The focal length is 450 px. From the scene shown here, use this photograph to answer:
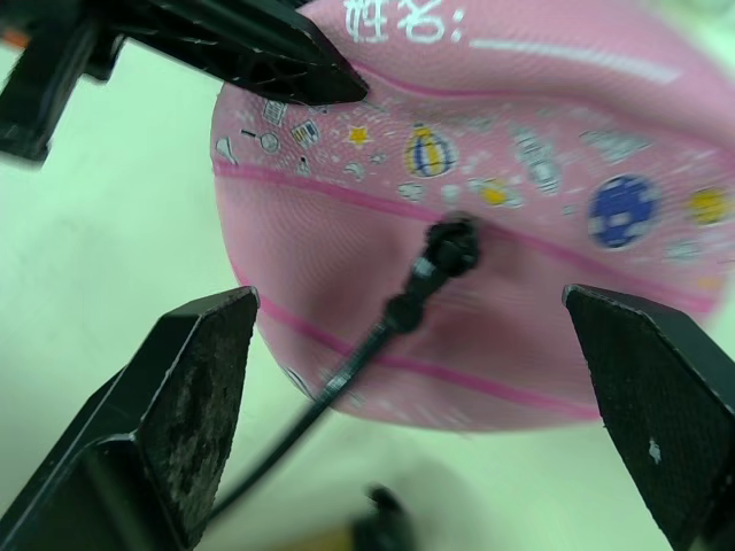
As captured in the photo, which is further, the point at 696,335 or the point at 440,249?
the point at 440,249

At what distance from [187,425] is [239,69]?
110 millimetres

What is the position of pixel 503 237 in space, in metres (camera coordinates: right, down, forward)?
(0.048, -0.013, 0.161)

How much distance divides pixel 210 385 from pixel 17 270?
0.972ft

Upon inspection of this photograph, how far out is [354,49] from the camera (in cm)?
13.5

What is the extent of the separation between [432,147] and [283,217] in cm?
5.9

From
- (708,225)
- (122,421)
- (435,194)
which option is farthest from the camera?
(435,194)

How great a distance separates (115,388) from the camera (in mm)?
60

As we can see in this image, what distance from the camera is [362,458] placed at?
0.688 ft

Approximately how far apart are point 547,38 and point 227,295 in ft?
0.31

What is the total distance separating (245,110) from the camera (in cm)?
14.9

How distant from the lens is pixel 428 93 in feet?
0.45

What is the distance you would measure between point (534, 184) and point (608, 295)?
0.07 m

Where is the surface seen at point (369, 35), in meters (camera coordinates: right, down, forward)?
(0.000, -0.069, 0.129)

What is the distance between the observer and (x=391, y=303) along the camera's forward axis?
14.8 centimetres

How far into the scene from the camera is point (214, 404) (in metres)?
0.07

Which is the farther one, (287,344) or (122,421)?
(287,344)

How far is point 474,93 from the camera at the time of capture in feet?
0.42

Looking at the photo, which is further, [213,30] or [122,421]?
[213,30]

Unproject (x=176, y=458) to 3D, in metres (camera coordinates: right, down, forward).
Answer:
(-0.027, 0.026, 0.063)

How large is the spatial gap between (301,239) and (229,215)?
0.088 ft

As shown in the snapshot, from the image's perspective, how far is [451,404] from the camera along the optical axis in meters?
0.15

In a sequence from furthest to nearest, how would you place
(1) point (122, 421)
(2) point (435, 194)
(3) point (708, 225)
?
(2) point (435, 194) > (3) point (708, 225) > (1) point (122, 421)
